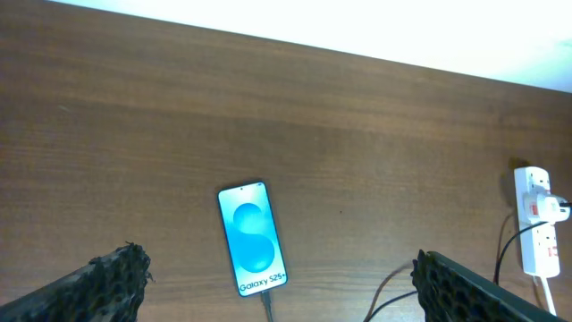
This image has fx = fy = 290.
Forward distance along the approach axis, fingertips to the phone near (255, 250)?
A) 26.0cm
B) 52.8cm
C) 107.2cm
A) 26.0cm
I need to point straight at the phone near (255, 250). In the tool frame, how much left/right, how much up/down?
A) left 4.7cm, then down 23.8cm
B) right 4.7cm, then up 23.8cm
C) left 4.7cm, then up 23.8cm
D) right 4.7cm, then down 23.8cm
A) left 4.7cm, then down 23.8cm
